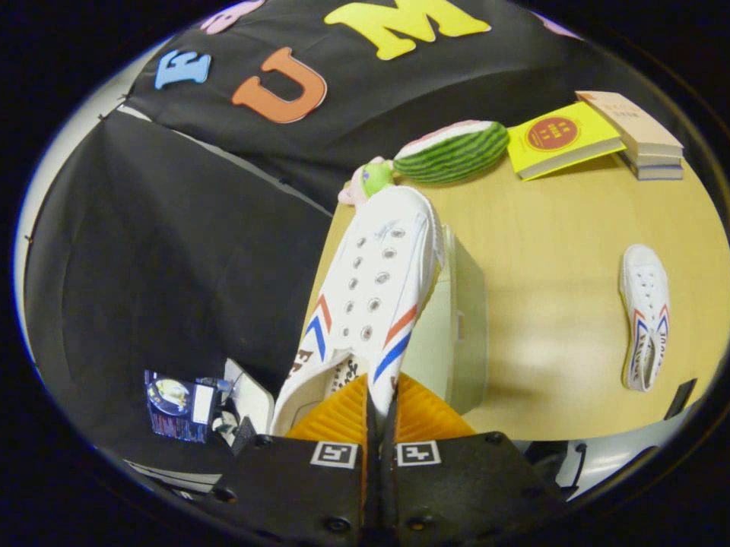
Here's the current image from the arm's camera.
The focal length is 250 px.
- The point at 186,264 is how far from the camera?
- 33.7 in
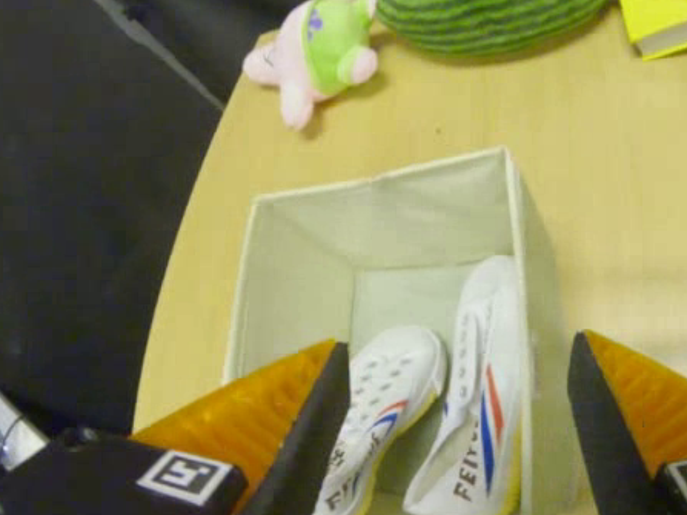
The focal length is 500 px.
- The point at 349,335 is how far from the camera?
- 18.4 in
